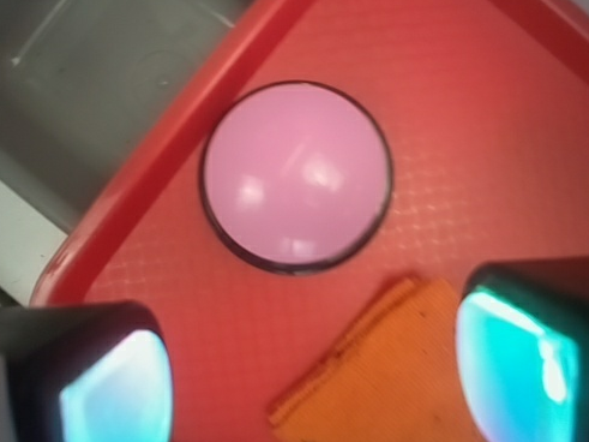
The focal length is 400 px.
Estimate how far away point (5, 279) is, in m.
0.187
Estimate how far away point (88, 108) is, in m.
0.232
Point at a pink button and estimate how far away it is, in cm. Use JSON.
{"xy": [296, 177], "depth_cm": 15.0}
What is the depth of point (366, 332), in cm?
17.3
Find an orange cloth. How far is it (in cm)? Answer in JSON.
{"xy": [397, 395], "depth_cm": 17.0}
